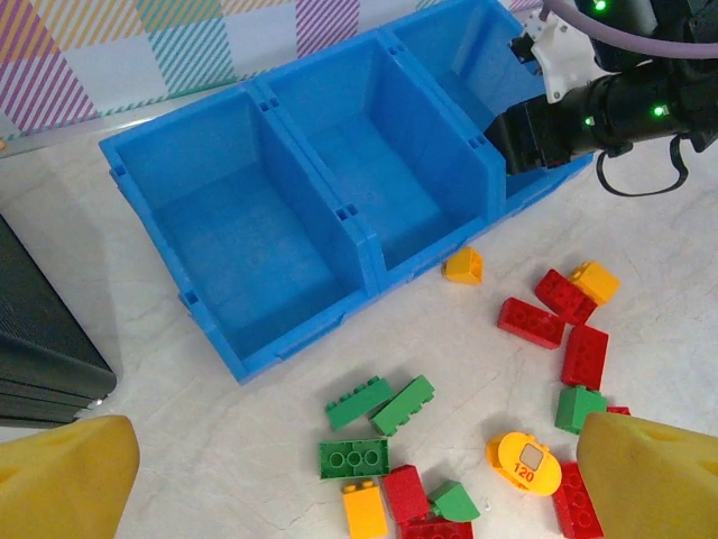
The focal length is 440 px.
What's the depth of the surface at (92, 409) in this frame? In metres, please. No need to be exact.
About 0.39 m from the camera.

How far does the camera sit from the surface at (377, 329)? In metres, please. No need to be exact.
0.46 m from the camera.

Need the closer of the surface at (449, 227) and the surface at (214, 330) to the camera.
The surface at (214, 330), I think.

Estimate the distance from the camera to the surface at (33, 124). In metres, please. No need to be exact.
I'd say 0.51 m.

